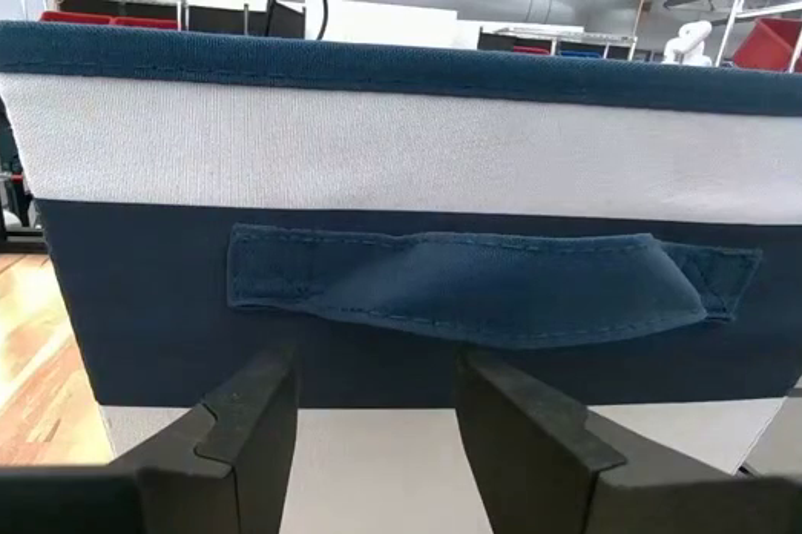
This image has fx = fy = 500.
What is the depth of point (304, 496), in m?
0.139
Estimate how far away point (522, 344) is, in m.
0.115
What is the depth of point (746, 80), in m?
0.098
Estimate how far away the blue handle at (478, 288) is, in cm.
12.0
